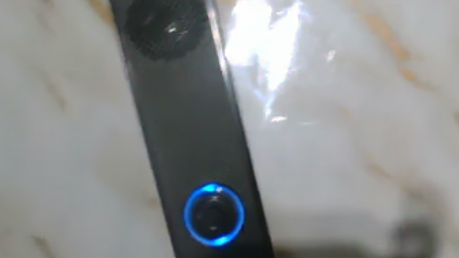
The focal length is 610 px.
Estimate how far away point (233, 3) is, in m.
0.406
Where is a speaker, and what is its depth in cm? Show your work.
Position in the image: (162, 4)
Edge pixels: (156, 177), (250, 156)
Apparent size = sqrt((250 - 156)**2 + (177 - 156)**2) = 96 px
True size ~ 5.8 cm
Depth = focal length * true size / apparent size = 610 * 5.8 / 96 = 36.9 cm
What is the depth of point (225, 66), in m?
0.359
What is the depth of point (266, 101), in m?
0.413
